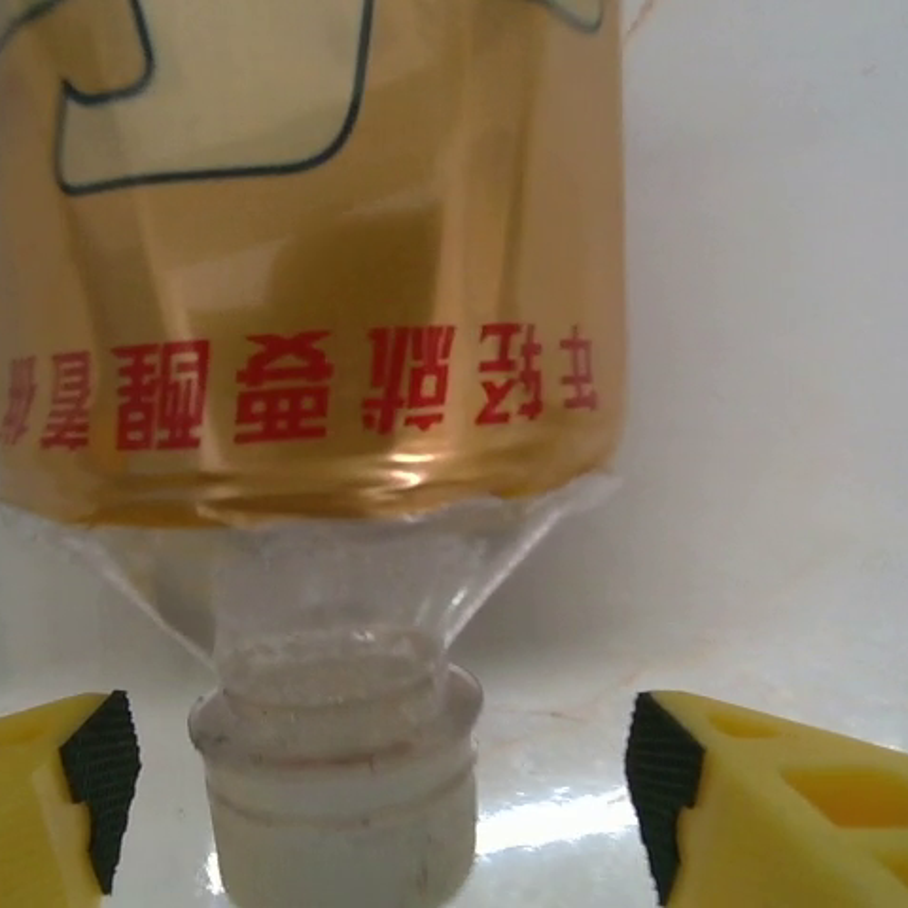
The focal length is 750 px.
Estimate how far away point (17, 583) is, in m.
0.115
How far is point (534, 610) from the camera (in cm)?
11.6
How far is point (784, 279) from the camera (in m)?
0.112
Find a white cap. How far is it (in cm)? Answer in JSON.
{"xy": [362, 831], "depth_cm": 7.0}
